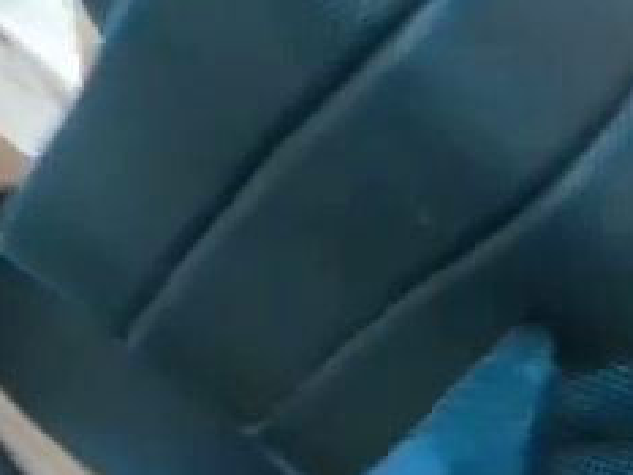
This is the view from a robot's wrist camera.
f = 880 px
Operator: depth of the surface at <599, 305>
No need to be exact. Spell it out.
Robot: Ten centimetres.
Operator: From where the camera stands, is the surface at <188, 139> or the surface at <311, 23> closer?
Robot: The surface at <311, 23>.
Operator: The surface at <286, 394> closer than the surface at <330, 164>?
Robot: No.
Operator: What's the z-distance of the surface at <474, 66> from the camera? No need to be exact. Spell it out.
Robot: Ten centimetres.
